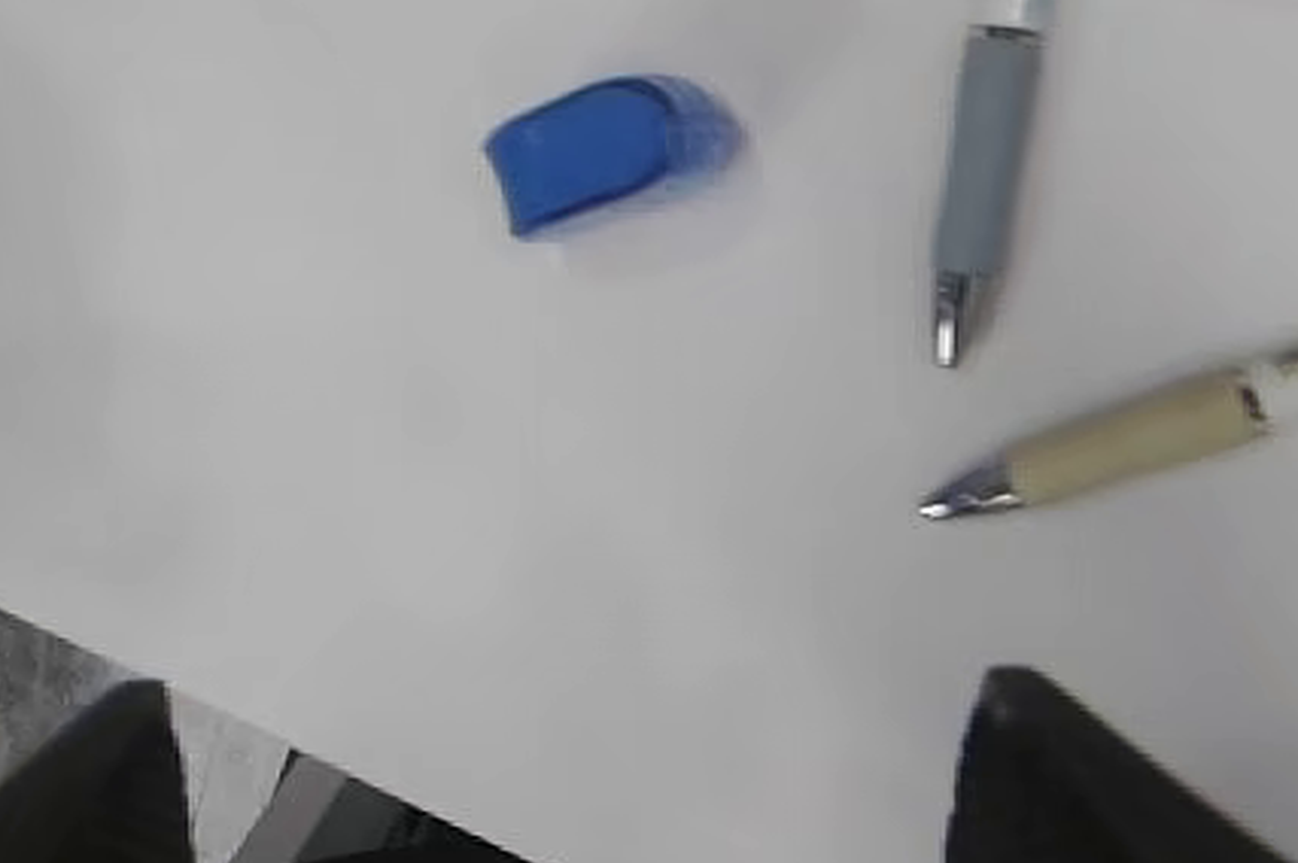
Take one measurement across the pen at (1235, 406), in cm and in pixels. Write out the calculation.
Physical span ~ 1.3 cm
Edge pixels: (1225, 368), (1245, 444)
Apparent span = sqrt((1245 - 1225)**2 + (444 - 368)**2) = 79 px
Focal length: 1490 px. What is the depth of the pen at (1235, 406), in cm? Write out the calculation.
Depth = focal length * physical span / apparent span = 1490 * 1.3 / 79 = 24.5 cm
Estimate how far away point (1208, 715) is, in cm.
25.5
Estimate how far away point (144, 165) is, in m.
0.310
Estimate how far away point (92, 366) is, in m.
0.320
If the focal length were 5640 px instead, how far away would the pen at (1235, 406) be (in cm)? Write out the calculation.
Depth = focal length * physical span / apparent span = 5640 * 1.3 / 79 = 92.8 cm
